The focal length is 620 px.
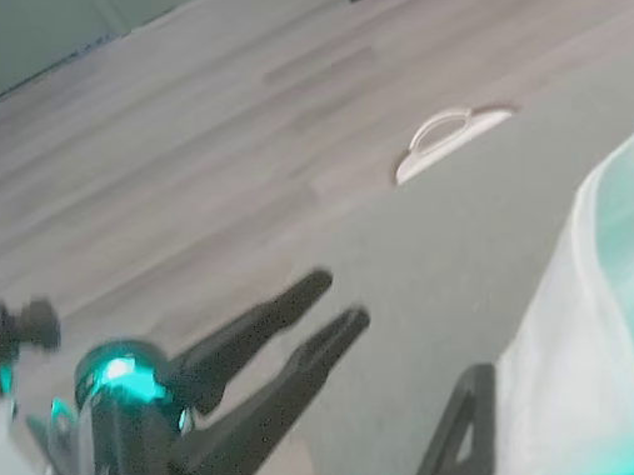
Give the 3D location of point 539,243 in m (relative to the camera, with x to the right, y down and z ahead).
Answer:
(0.150, 0.001, 0.406)

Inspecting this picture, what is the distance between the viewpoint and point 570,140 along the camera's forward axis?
1.624ft

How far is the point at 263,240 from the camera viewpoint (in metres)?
1.482

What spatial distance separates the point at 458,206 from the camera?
0.504 metres

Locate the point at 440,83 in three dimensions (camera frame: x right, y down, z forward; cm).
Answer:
(32.7, -40.9, 167.6)

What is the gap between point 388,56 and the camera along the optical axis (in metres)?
1.977

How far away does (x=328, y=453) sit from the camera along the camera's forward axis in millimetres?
376

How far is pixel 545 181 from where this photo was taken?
46.3 centimetres

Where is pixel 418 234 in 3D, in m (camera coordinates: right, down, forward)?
(0.081, -0.004, 0.505)

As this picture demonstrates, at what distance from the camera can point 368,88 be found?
1867mm

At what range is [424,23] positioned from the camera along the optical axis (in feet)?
6.727

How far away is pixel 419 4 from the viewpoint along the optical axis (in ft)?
7.210
